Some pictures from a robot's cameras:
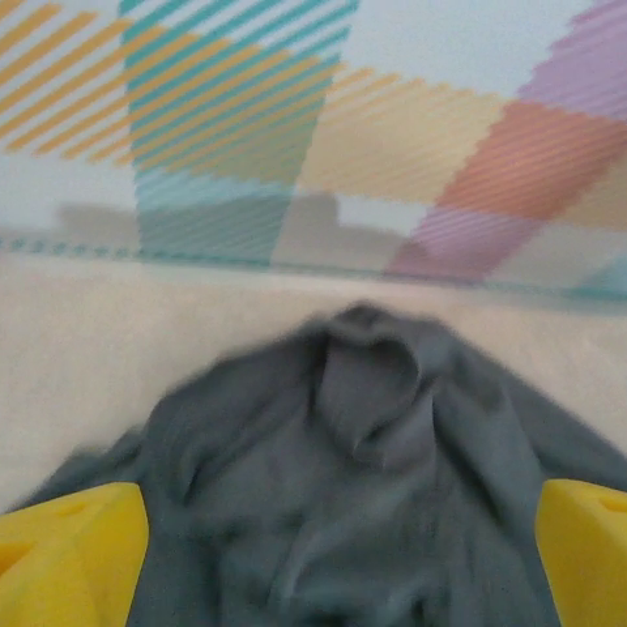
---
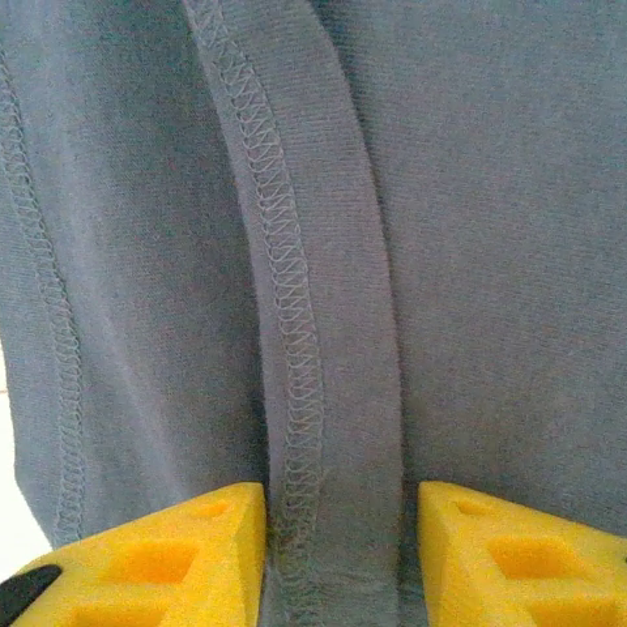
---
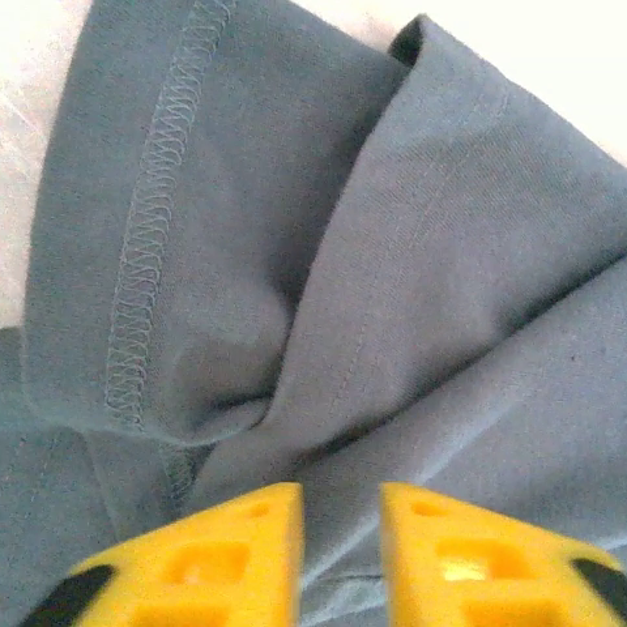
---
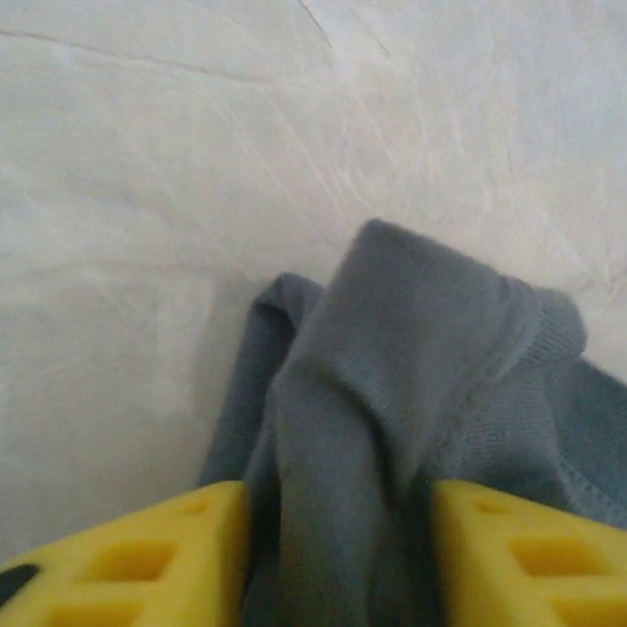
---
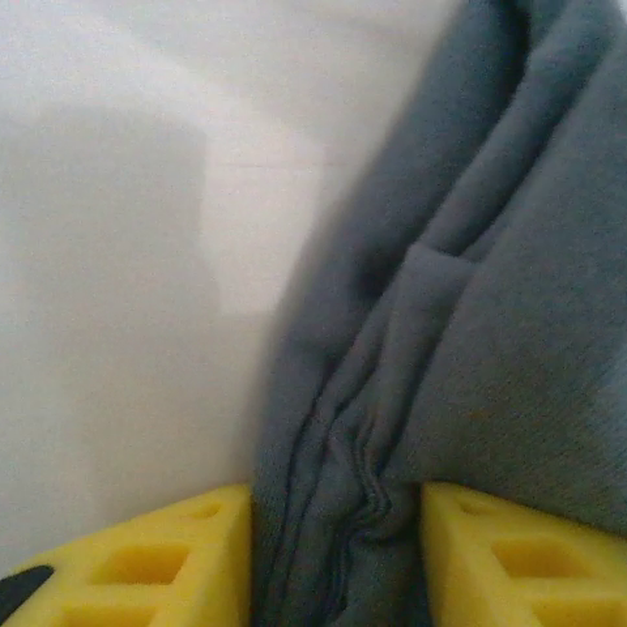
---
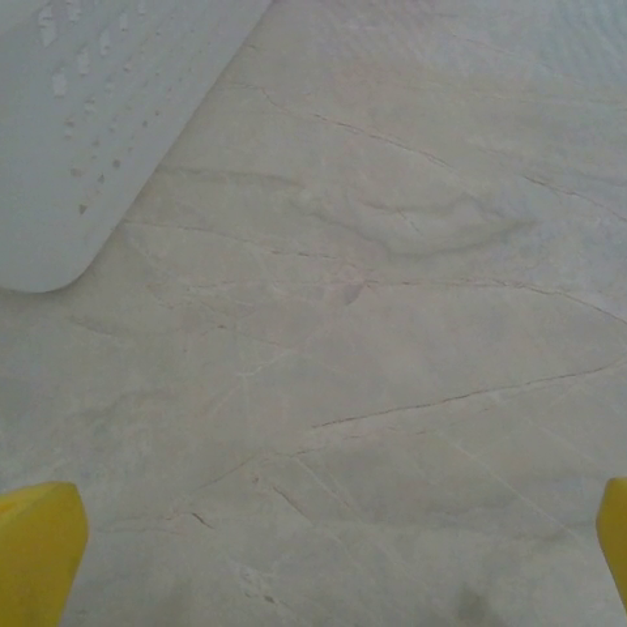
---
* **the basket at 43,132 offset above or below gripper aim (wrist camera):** 59 millimetres up
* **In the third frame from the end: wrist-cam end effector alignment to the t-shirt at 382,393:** 7 millimetres right / 22 millimetres up
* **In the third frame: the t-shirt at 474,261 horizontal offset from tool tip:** 34 millimetres right
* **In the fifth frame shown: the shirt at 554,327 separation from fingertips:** 50 millimetres
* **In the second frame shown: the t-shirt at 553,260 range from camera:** 80 millimetres
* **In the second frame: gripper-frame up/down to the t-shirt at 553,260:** 45 millimetres up
